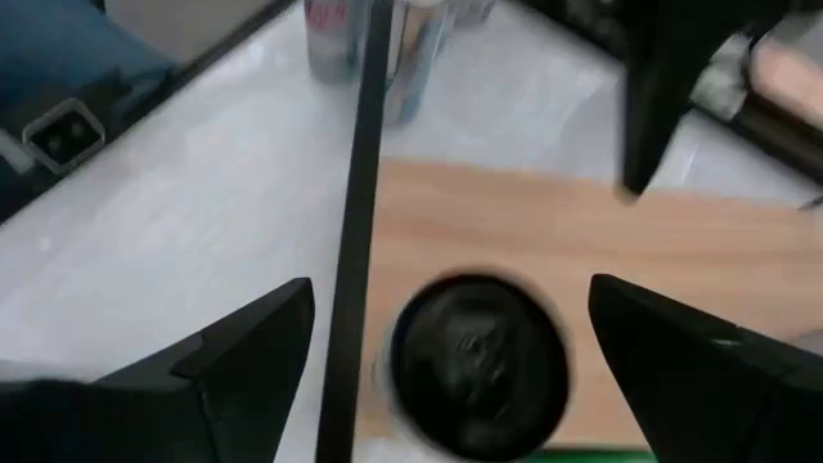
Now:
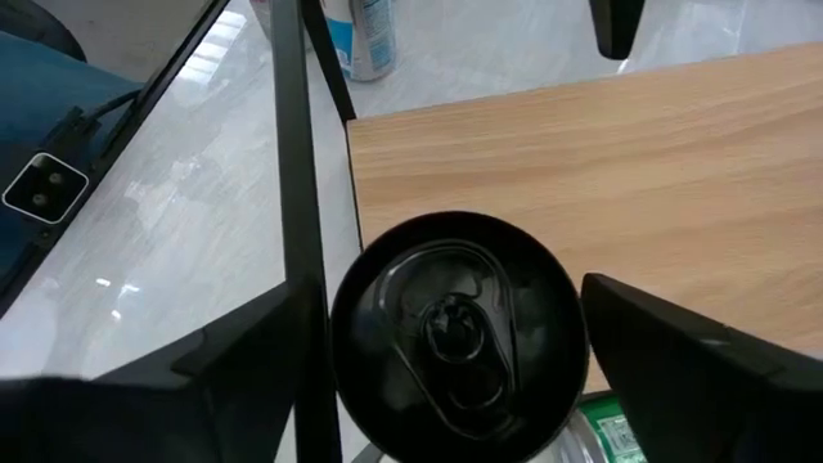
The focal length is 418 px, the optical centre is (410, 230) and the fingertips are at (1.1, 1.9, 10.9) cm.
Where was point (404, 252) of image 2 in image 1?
[453, 289]
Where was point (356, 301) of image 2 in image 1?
[414, 314]
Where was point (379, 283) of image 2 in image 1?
[434, 306]
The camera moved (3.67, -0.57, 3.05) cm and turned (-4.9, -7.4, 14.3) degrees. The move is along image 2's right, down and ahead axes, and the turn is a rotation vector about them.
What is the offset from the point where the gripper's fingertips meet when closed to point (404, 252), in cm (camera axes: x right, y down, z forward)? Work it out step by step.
Match in image 1: (453, 289)
Lens distortion: small
Without the rotation = (453, 289) rotated by (4.9, 7.4, -14.3) degrees = (517, 235)
Disparity in x = 517 - 404 = 113 px
Pixels from centre = 517 - 410 = 107 px
Depth = (focal length * move right - pixels from centre * move ahead) / disparity = (418 * 3.67 - 107 * 3.05) / 113 = (1534.06 - 326.35) / 113 = 1207.71 / 113 = 10.7 cm
Right of the camera = (x - centre x) * depth / focal length = (404 - 410) * 10.7 / 418 = -0.2 cm
Down from the camera = (y - centre y) * depth / focal length = (252 - 230) * 10.7 / 418 = 0.6 cm
From the fingertips = (right, down, depth) - fingertips = (-0.2, 0.6, 10.7) - (1.1, 1.9, 10.9) = (-1.3, -1.3, -0.2) cm
Is that point where the fingertips would close? maybe
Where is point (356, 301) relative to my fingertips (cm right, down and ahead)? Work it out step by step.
Match in image 1: (414, 314)
Lens distortion: small
Without the rotation = (414, 314) rotated by (4.9, 7.4, -14.3) degrees = (484, 268)
Disparity in x = 484 - 356 = 128 px
Pixels from centre = 484 - 410 = 74 px
Depth = (focal length * move right - pixels from centre * move ahead) / disparity = (418 * 3.67 - 74 * 3.05) / 128 = (1534.06 - 225.7) / 128 = 1308.36 / 128 = 10.2 cm
Right of the camera = (x - centre x) * depth / focal length = (356 - 410) * 10.2 / 418 = -1.3 cm
Down from the camera = (y - centre y) * depth / focal length = (301 - 230) * 10.2 / 418 = 1.7 cm
From the fingertips = (right, down, depth) - fingertips = (-1.3, 1.7, 10.2) - (1.1, 1.9, 10.9) = (-2.4, -0.2, -0.7) cm
Is that point where the fingertips would close? maybe
